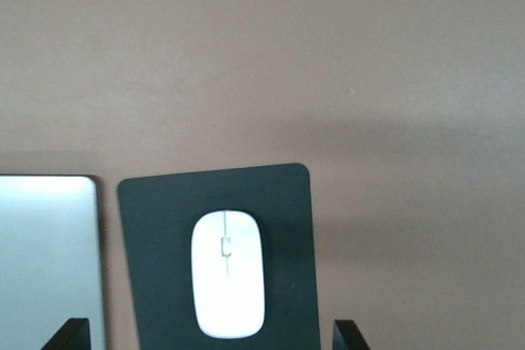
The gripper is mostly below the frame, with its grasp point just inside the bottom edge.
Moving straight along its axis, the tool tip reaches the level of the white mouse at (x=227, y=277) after 18.3 centimeters.
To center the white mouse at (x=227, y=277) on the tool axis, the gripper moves 0.2 centimeters right and 3.1 centimeters down.
